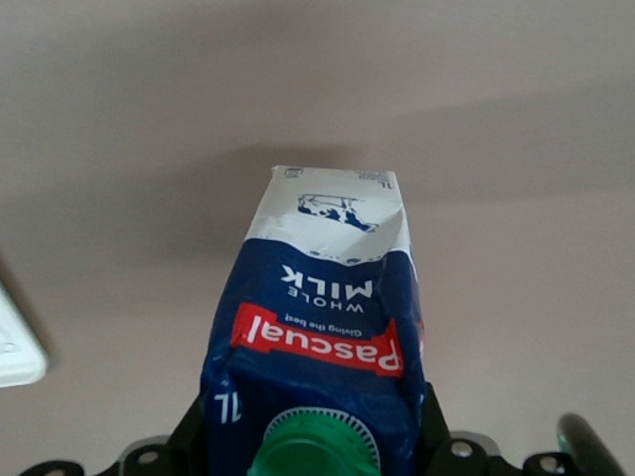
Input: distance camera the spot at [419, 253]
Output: 43.2 centimeters.
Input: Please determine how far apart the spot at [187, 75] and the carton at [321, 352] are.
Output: 29.1 centimeters.
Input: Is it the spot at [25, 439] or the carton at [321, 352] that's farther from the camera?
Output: The spot at [25, 439].
